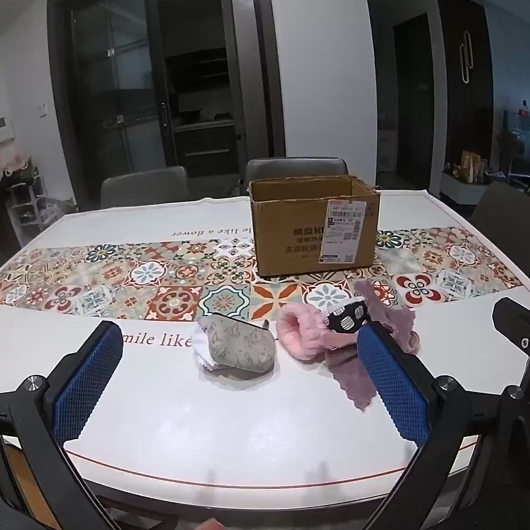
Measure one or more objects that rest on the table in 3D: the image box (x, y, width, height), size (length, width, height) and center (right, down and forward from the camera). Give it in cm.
- gray patterned pouch: [198, 313, 77, 61], [9.4, 7.2, 5.7], [-3.3, 11.1, 36.5] cm

